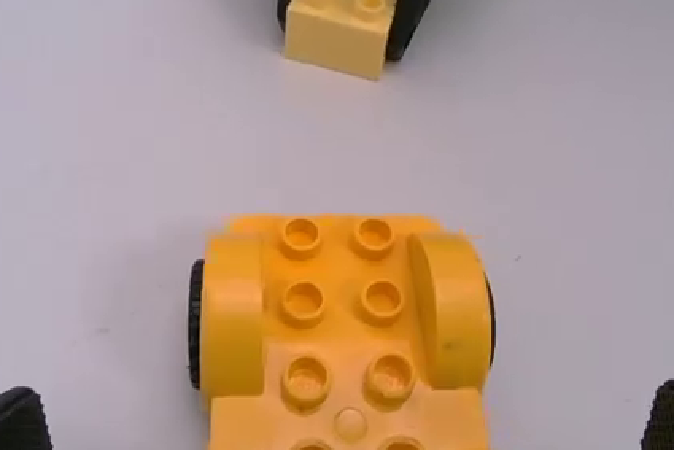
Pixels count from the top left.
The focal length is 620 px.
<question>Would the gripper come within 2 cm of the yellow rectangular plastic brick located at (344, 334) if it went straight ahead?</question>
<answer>yes</answer>
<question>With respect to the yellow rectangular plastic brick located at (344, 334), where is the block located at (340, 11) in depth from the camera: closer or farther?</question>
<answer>farther</answer>
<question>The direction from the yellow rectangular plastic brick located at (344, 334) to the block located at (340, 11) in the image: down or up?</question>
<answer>up</answer>
